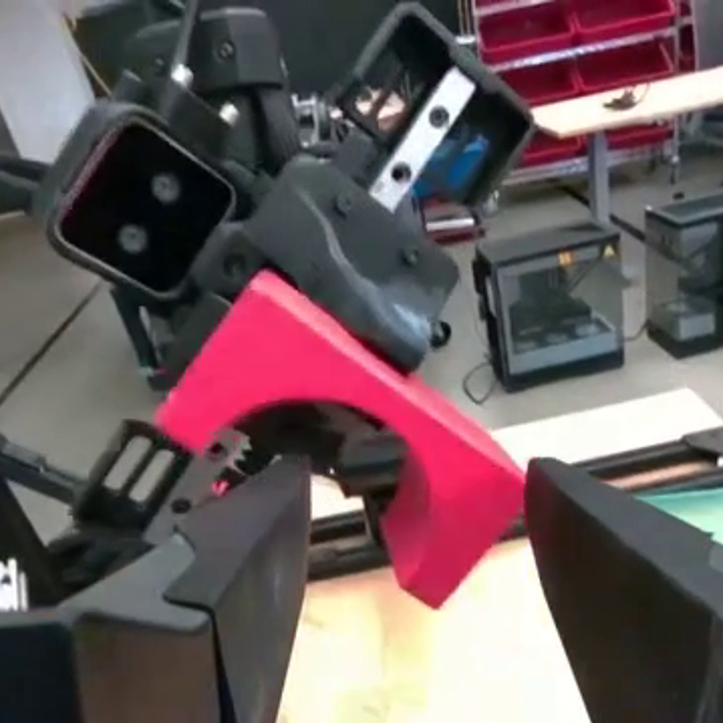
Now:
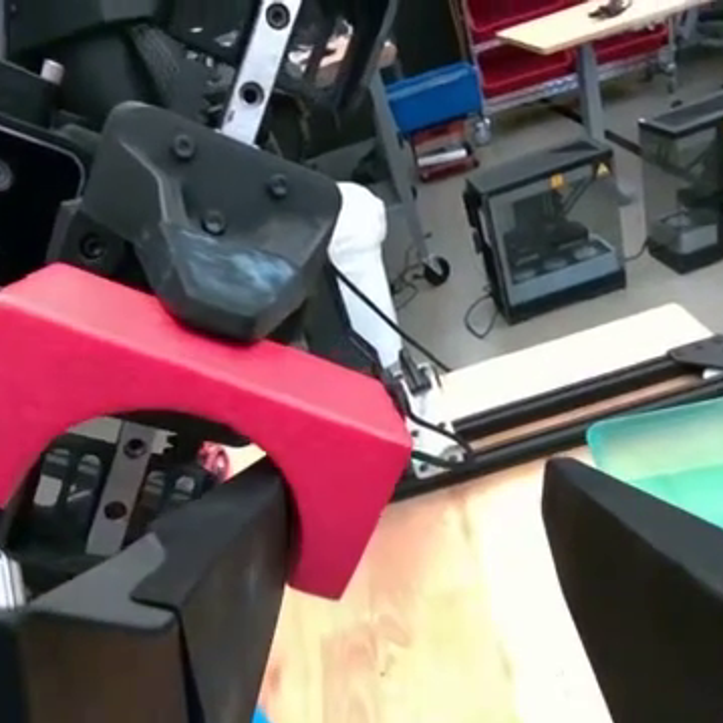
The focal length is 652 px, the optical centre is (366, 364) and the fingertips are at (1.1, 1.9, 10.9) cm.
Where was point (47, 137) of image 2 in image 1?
[215, 167]
